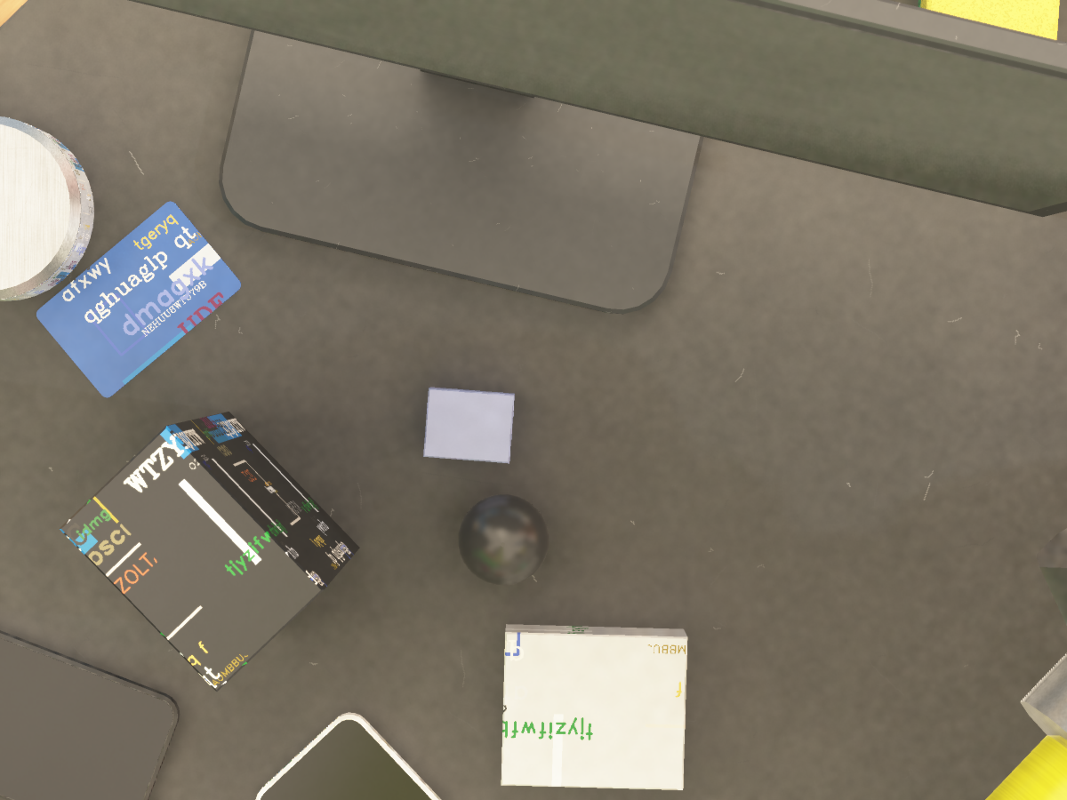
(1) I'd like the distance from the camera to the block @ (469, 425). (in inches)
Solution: Estimated at 35.5 in.
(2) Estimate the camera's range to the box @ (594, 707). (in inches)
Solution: 35.5 in, roughly.
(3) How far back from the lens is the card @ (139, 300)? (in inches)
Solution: Its depth is about 36.3 in.
